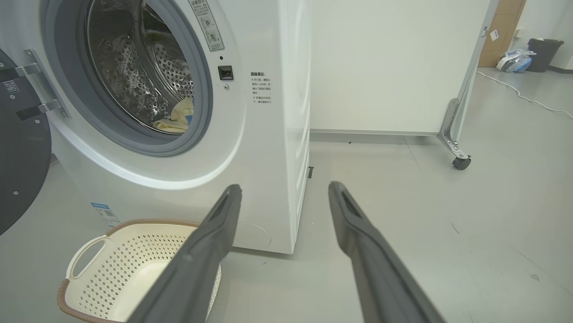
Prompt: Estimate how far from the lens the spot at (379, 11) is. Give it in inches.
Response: 31.0 inches, roughly.

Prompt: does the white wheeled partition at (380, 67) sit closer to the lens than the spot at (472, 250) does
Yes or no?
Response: No

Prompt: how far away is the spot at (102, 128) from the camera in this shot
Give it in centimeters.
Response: Estimated at 46.4 centimeters.

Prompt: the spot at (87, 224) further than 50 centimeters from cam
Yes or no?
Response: Yes

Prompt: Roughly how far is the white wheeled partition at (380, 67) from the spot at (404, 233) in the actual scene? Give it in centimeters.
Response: Roughly 63.6 centimeters in a straight line.

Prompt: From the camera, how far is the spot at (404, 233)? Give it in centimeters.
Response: I'd estimate 64.5 centimeters.

